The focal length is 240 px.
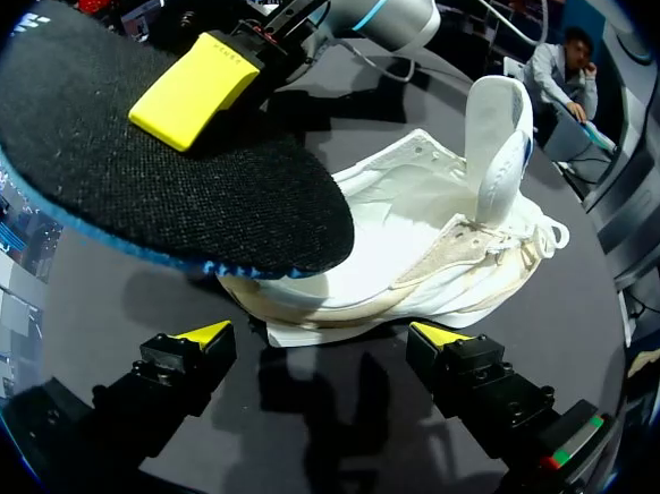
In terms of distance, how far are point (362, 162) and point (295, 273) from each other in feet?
0.308

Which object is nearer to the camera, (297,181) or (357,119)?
(297,181)

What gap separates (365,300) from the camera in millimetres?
110

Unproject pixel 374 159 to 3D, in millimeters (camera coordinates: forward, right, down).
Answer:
(127, 25, -49)

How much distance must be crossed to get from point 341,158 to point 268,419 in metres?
0.281

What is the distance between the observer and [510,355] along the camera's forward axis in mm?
160

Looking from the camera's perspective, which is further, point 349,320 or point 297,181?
point 349,320

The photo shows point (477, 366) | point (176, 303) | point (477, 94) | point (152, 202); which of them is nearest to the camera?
point (152, 202)

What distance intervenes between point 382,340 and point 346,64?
1.873ft

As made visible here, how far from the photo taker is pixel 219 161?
2.37 inches

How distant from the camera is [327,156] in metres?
0.277

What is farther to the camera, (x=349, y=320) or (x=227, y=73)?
(x=349, y=320)

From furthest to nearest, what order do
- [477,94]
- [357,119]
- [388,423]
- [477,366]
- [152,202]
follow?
[357,119], [388,423], [477,94], [477,366], [152,202]

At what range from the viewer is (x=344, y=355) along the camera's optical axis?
0.175 meters

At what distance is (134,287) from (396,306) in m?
0.266

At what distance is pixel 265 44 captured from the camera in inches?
3.35

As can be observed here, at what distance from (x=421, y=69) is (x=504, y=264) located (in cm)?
55.3

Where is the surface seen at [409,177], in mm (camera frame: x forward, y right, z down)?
(138, 49, -43)

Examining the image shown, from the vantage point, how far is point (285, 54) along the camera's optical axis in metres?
0.100

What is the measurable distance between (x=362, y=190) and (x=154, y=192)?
0.120 metres

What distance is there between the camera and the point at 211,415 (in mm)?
146

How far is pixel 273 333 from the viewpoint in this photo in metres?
0.159

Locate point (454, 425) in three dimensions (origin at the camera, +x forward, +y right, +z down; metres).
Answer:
(0.137, 0.102, 0.149)
